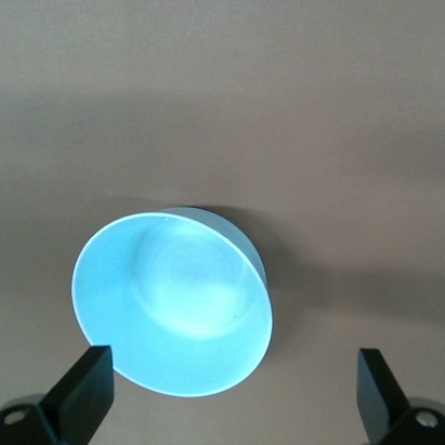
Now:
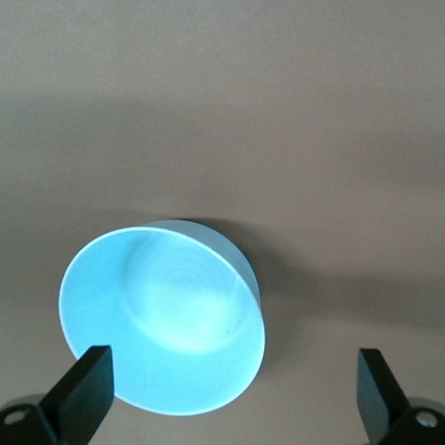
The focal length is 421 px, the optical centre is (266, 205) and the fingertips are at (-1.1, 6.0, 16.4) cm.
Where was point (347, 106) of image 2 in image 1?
[351, 95]
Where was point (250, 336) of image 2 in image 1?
[256, 321]
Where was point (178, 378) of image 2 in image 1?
[185, 361]
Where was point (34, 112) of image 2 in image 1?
[45, 102]
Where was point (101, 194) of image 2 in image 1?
[112, 182]
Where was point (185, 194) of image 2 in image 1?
[194, 182]
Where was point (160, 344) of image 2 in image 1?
[169, 329]
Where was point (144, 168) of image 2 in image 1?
[154, 156]
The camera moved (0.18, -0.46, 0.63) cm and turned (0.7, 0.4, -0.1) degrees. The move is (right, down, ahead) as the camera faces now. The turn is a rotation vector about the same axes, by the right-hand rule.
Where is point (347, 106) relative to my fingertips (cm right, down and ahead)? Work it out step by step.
Match in image 1: (351, 95)
Lens distortion: small
Corrected for the turn = (351, 95) rotated by (-0.7, -0.4, 0.1) degrees = (348, 101)
Disparity in y = 101 − 106 = -5 px, too small to triangulate
Estimated depth ≈ 22.1 cm
Right of the camera = (x − centre x) × depth ÷ focal length = (347 − 266) × 22.1 ÷ 421 = 4.3 cm
Down from the camera = (y − centre y) × depth ÷ focal length = (106 − 205) × 22.1 ÷ 421 = -5.2 cm
Offset = (right, down, depth) − fingertips = (4.3, -5.2, 22.1) − (-1.1, 6.0, 16.4) = (5.4, -11.2, 5.7) cm
Between the fingers? no
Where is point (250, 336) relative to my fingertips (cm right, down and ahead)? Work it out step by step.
Match in image 1: (256, 321)
Lens distortion: small, but the parallax is too slight for a reliable depth
Estimated depth ≈ 25.0 cm
Right of the camera = (x − centre x) × depth ÷ focal length = (250 − 266) × 25.0 ÷ 421 = -1.0 cm
Down from the camera = (y − centre y) × depth ÷ focal length = (336 − 205) × 25.0 ÷ 421 = 7.8 cm
Offset = (right, down, depth) − fingertips = (-1.0, 7.8, 25.0) − (-1.1, 6.0, 16.4) = (0.1, 1.8, 8.6) cm
Between the fingers? no
